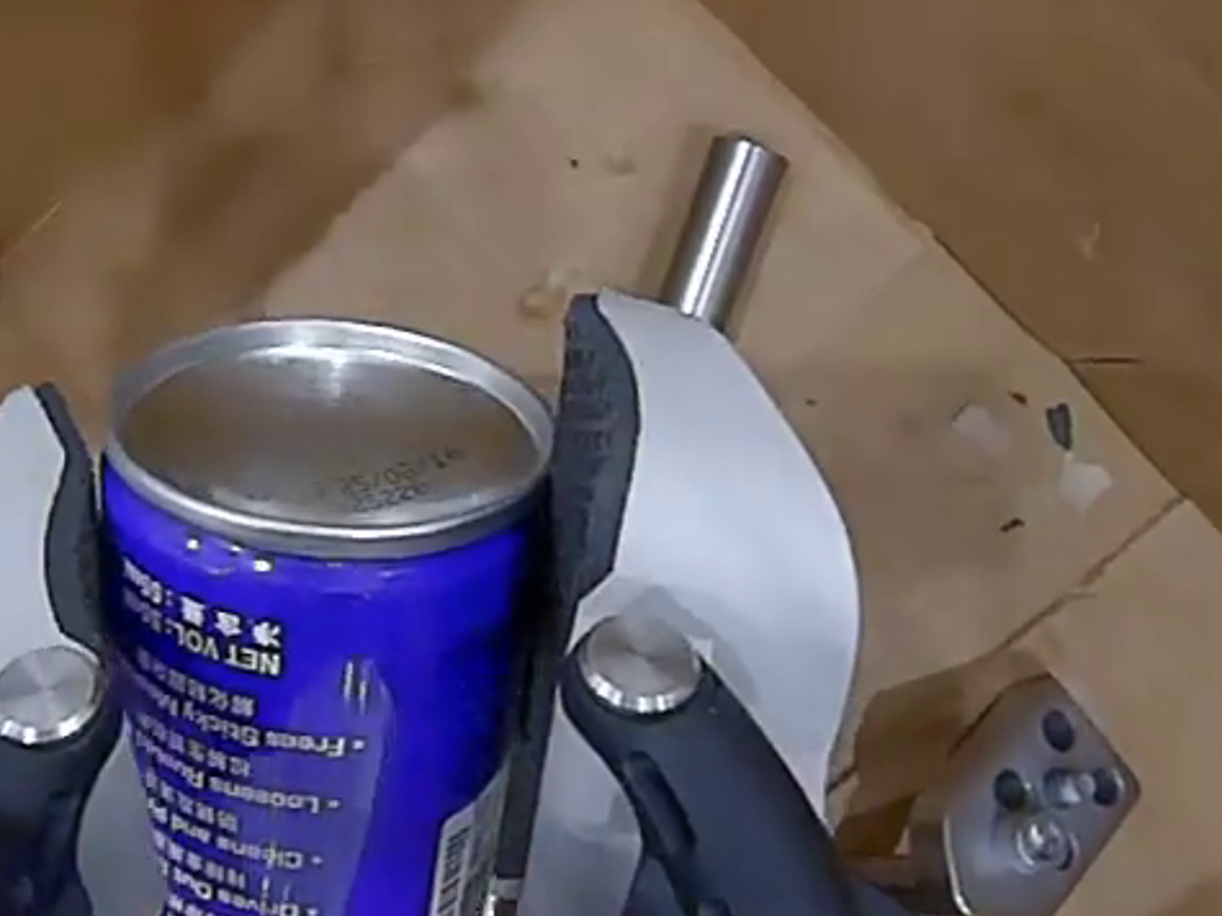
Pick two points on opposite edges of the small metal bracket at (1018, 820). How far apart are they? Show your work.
Real size ≈ 2.8 cm
Edges: (951, 770), (1087, 871)
Size in pixels = sqrt((1087 - 951)^2 + (871 - 770)^2) = 169 px
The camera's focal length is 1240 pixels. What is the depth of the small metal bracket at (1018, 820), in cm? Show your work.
Depth = focal length * real size / size in pixels = 1240 * 2.8 / 169 = 20.5 cm
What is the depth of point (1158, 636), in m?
0.218
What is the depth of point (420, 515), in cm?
10.2
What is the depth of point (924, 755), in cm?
22.5
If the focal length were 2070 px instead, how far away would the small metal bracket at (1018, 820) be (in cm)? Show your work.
Depth = focal length * real size / size in pixels = 2070 * 2.8 / 169 = 34.3 cm
